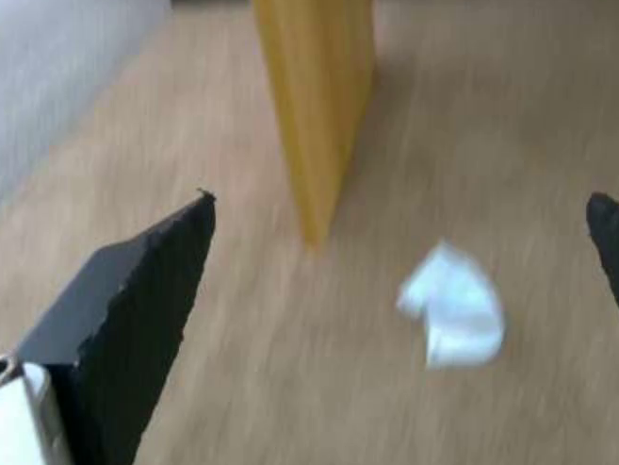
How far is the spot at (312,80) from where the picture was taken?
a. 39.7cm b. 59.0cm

b. 59.0cm

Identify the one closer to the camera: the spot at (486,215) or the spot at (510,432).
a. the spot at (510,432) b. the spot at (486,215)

a. the spot at (510,432)

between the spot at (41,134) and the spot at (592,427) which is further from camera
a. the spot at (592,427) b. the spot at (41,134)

b. the spot at (41,134)

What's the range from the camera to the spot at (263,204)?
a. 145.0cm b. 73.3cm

b. 73.3cm

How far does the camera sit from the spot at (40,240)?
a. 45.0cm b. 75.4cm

b. 75.4cm

